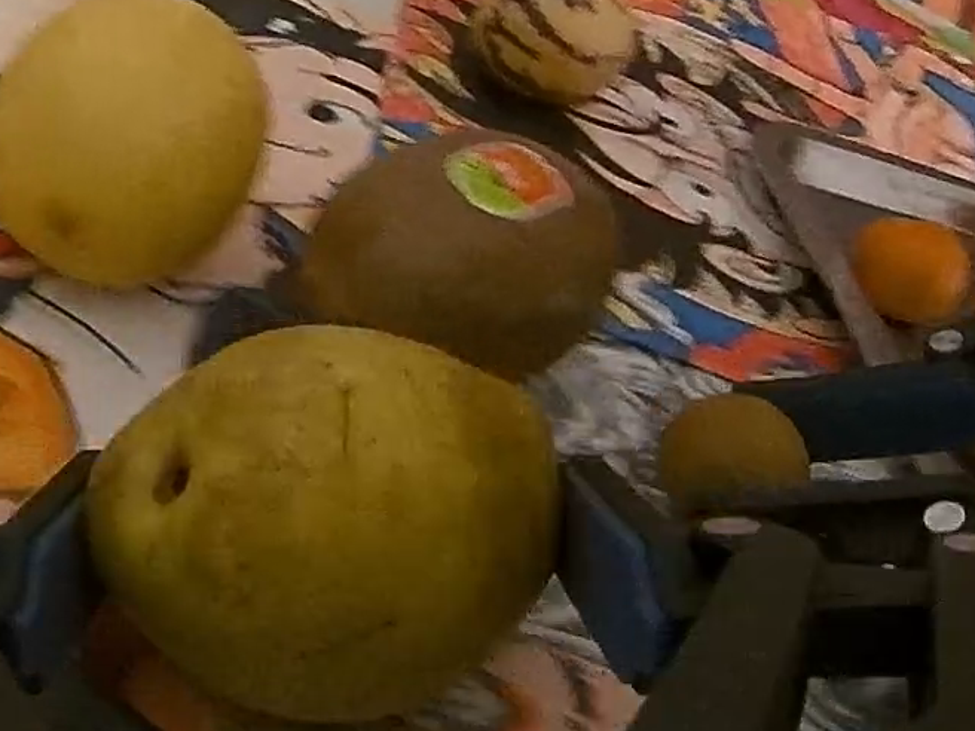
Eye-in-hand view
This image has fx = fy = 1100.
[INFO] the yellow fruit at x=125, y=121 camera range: 19 cm
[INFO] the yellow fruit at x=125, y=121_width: 5 cm
